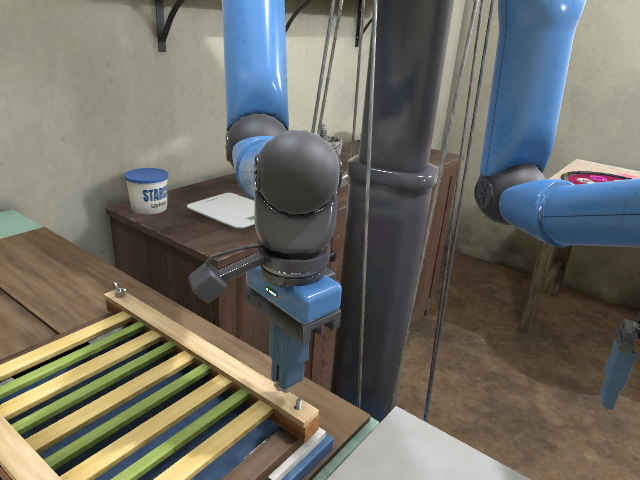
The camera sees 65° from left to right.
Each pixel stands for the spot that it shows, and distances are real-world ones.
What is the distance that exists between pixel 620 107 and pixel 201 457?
8.778 ft

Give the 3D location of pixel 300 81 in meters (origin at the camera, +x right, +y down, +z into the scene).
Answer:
(-0.073, -0.594, 1.897)

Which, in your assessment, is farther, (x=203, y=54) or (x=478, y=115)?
(x=478, y=115)

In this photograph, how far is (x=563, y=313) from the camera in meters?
2.63

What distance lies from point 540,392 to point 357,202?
1.49 metres

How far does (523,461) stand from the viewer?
1726 millimetres

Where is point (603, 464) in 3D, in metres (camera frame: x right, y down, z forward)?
(0.972, 0.770, 1.737)

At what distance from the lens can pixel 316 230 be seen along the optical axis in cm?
45.8

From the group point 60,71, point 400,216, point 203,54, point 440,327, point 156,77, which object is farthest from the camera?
point 203,54

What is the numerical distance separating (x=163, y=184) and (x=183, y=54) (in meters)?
0.40

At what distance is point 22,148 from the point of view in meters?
1.19

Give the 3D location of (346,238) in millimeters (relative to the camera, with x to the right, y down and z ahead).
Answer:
(56, -3, 1074)

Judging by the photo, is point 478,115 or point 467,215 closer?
point 478,115

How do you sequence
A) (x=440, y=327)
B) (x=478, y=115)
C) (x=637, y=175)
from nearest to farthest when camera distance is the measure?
(x=440, y=327) < (x=637, y=175) < (x=478, y=115)

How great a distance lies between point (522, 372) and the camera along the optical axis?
7.102 feet

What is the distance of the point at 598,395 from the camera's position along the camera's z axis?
2061 millimetres

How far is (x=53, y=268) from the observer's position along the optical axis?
935 millimetres

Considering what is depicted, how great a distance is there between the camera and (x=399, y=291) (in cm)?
106.2

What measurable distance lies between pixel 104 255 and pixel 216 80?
63.1 centimetres

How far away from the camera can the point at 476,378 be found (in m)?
2.11

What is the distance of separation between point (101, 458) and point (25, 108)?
0.97 meters

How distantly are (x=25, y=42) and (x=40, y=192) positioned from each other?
0.35 meters

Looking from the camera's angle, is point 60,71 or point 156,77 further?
point 156,77
